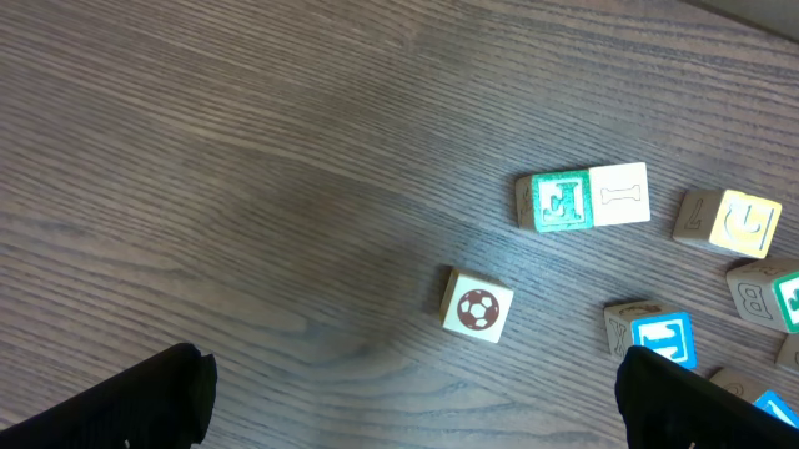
Q1. The gripper tips — how far from the green-faced cube at column 764, row 282 in centimetres? Leave out the unit.
A1. 22.7

Q2. The gripper tips — how far from the ball-marked cube at column 476, row 304 in centimetres? Leave out the unit.
A2. 12.3

